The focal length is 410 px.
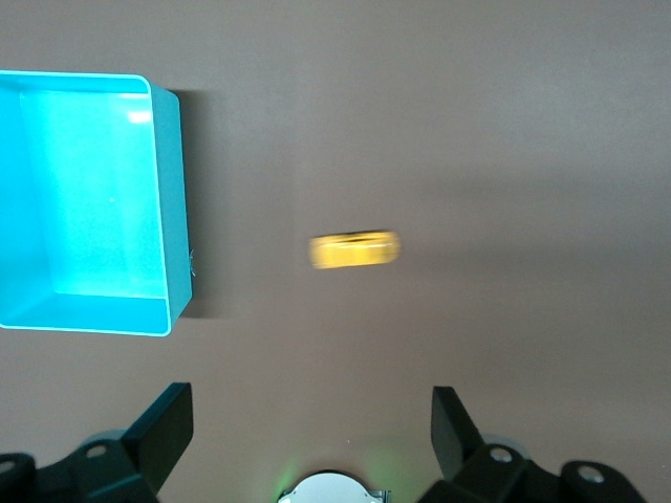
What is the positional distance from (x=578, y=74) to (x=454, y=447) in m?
0.575

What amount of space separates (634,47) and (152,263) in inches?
28.66

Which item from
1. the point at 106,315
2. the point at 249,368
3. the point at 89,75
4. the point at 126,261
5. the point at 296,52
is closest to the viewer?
the point at 89,75

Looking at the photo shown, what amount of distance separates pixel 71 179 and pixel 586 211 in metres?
0.746

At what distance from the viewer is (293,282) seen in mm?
620

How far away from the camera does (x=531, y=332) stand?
63.1 cm

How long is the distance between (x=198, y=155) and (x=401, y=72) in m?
0.300

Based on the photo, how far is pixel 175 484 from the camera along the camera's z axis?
736mm

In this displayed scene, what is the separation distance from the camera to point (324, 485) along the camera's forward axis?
0.690 meters

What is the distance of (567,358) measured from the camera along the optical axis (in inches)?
25.26

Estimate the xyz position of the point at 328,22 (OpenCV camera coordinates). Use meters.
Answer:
(-0.013, -0.301, 0.520)

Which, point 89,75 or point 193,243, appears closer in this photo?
point 89,75

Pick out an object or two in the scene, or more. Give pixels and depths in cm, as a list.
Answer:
- yellow beetle car (355, 250): 60.1 cm
- teal bin (176, 200): 55.5 cm

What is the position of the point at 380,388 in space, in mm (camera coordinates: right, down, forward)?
(68, 217, 666)

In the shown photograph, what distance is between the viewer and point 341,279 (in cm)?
61.6

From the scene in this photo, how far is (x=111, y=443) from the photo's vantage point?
0.110 metres

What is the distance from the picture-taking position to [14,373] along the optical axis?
2.232ft

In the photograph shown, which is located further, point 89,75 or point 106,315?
point 106,315
